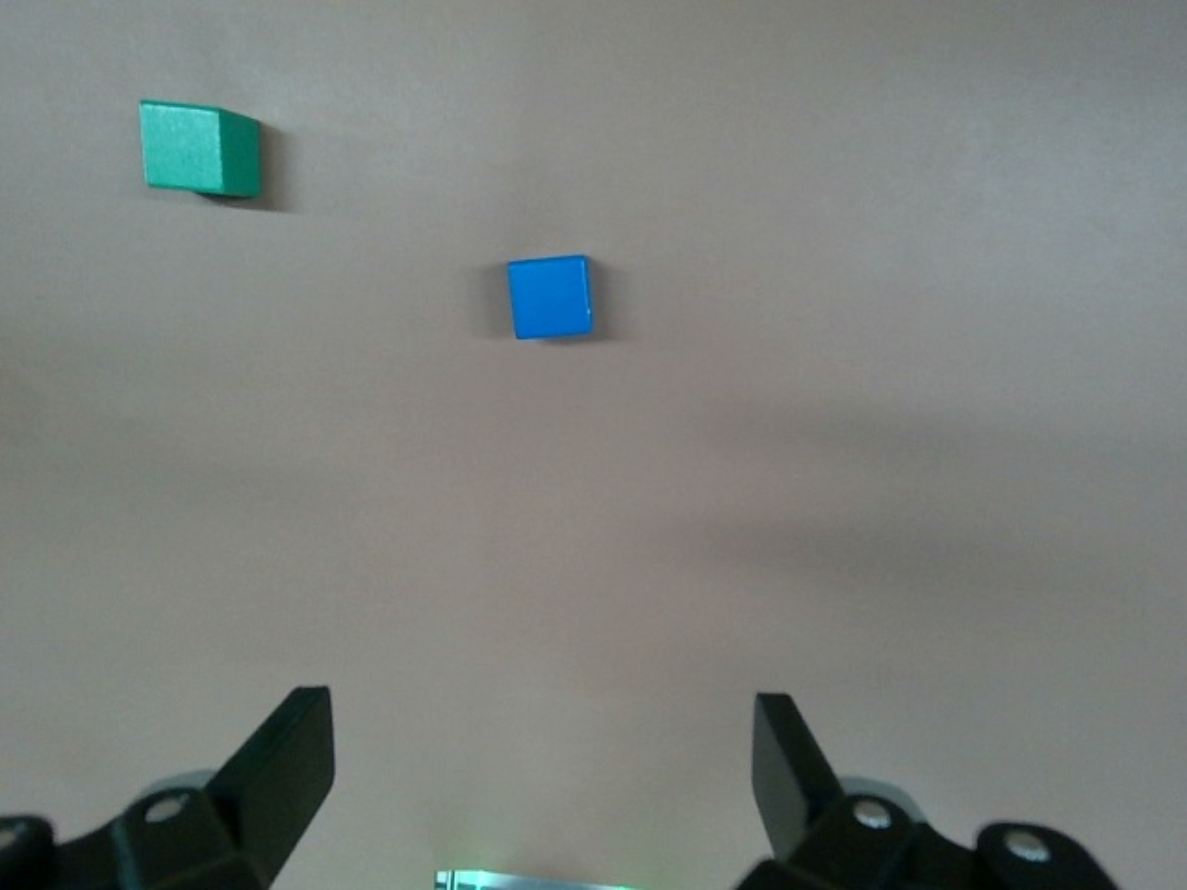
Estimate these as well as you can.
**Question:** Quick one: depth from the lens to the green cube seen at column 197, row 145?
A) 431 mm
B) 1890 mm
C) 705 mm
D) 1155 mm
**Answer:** A)

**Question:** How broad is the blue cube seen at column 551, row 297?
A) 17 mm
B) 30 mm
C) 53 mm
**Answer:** C)

